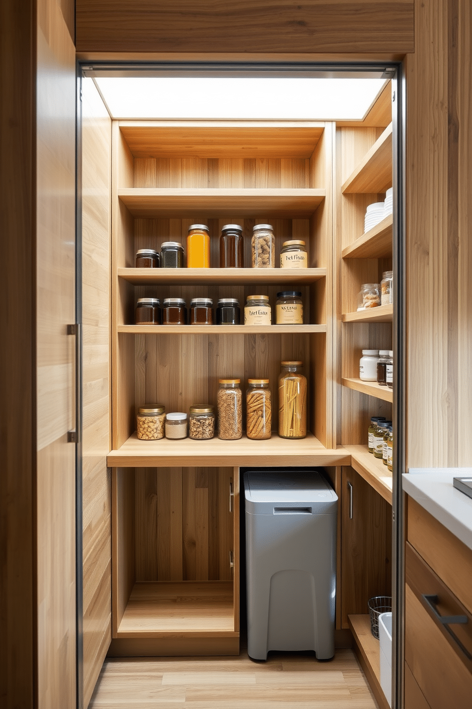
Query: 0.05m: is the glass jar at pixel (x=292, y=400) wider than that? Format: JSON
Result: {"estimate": true}
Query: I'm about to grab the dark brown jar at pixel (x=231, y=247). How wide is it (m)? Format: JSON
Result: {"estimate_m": 0.09}
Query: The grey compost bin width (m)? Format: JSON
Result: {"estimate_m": 0.30}
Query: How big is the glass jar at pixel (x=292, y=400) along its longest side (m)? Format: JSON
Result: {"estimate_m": 0.30}
